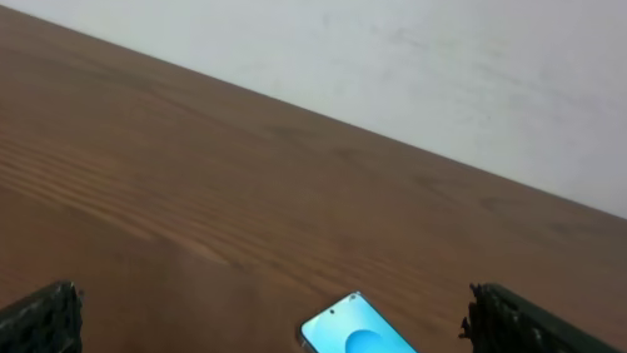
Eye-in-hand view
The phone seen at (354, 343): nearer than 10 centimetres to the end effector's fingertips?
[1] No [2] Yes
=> [1]
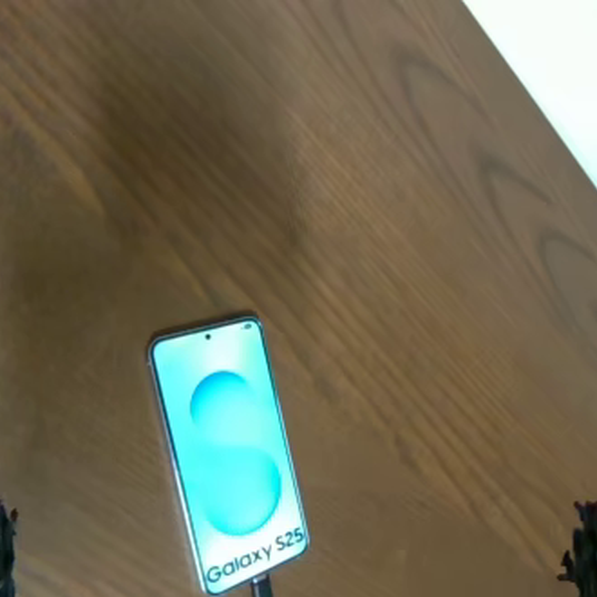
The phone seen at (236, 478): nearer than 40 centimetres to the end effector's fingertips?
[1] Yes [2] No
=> [1]
